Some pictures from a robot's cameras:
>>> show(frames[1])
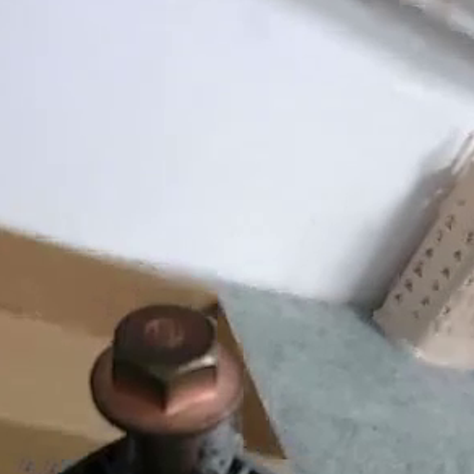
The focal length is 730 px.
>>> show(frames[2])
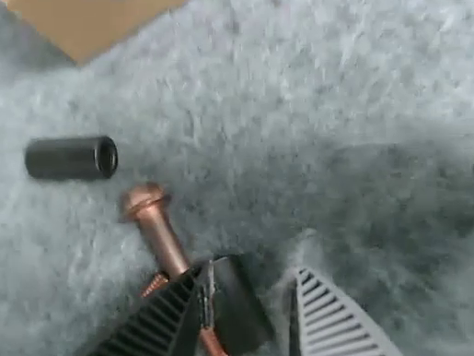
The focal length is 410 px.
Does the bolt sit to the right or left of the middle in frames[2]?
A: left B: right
A: left
